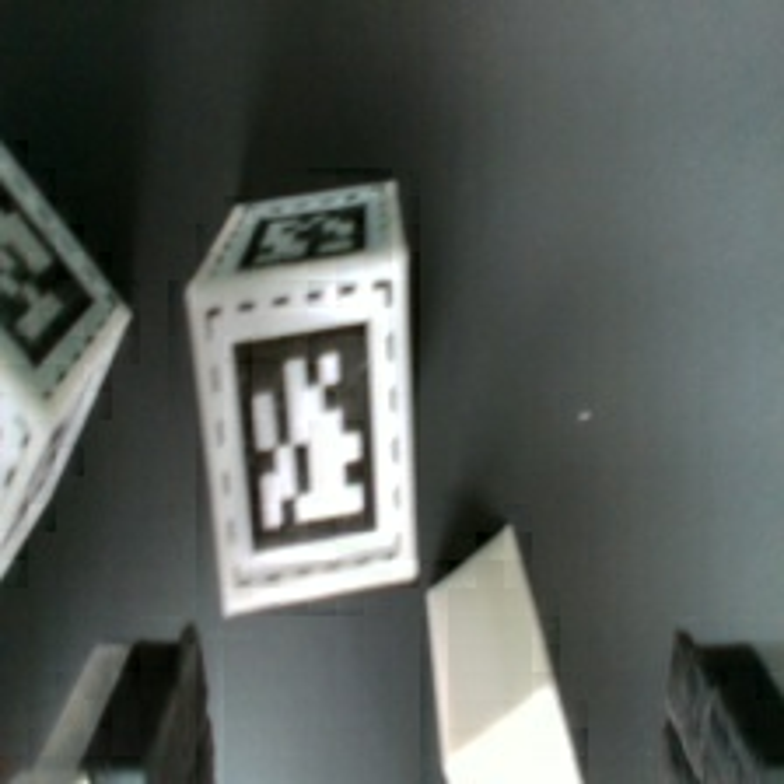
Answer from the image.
Input: Could a parallel gripper set to 6 cm close around the tagged white block at (299, 313)? (yes/no)
Output: yes
Input: Let me know the depth of the tagged white block at (299, 313). Roughly is fine. Tell me briefly.
Output: Approximately 8 cm.
